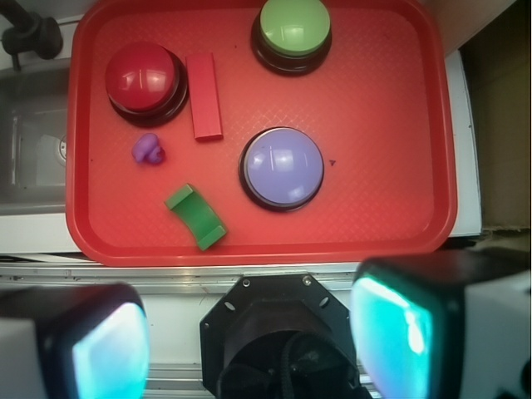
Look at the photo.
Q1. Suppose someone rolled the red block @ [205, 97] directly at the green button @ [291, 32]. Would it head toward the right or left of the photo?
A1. Right.

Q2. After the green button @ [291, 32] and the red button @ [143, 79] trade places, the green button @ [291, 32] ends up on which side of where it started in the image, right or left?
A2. Left.

